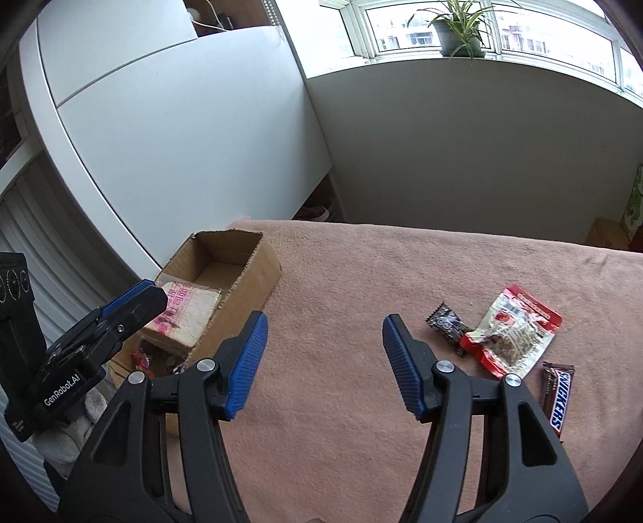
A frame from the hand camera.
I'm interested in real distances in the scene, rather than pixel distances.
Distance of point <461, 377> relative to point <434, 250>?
0.231 m.
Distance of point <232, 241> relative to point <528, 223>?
0.848 m.
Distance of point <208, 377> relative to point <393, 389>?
0.171 m.
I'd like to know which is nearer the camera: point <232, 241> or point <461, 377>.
Point <461, 377>.
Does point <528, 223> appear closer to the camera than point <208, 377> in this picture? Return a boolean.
False
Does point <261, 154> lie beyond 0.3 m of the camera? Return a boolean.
True
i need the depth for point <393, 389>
0.186 m.
